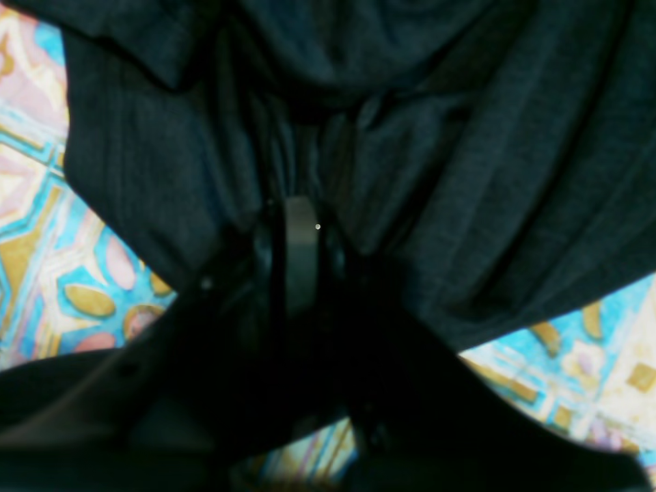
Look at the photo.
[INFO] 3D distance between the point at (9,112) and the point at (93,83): 3.3 centimeters
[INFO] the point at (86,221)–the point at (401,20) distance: 11.6 centimeters
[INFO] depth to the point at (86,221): 11.5 centimeters
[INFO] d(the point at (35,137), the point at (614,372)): 19.4 centimeters
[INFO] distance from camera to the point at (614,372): 11.4 centimeters
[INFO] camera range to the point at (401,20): 11.1 centimeters
